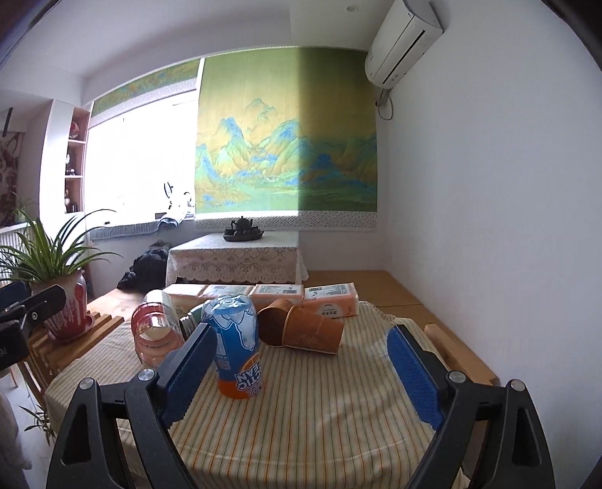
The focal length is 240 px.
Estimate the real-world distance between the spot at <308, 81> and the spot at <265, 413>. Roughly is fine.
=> Measured point to point, the spot at <308, 81> and the spot at <265, 413> are 2.04 m apart.
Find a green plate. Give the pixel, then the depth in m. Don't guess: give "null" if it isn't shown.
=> null
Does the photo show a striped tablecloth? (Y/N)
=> Y
